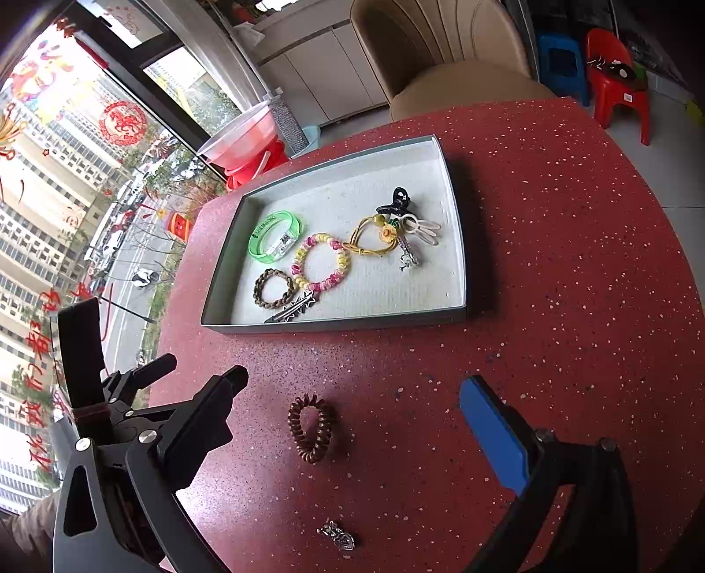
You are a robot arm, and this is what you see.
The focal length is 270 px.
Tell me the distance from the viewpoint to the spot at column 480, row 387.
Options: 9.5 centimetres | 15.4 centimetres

9.5 centimetres

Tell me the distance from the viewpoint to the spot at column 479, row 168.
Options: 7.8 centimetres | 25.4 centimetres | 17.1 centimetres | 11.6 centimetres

25.4 centimetres

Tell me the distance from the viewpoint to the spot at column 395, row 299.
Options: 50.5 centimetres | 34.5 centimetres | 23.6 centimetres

23.6 centimetres

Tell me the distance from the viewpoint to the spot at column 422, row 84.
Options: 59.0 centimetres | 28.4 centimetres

59.0 centimetres

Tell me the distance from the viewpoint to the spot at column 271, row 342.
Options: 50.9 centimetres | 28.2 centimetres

28.2 centimetres

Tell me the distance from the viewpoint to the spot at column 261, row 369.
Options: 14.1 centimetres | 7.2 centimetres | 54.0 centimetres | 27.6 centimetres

27.6 centimetres

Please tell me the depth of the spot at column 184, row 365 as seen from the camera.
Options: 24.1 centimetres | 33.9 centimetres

33.9 centimetres

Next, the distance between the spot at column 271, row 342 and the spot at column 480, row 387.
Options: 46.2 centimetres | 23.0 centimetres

23.0 centimetres

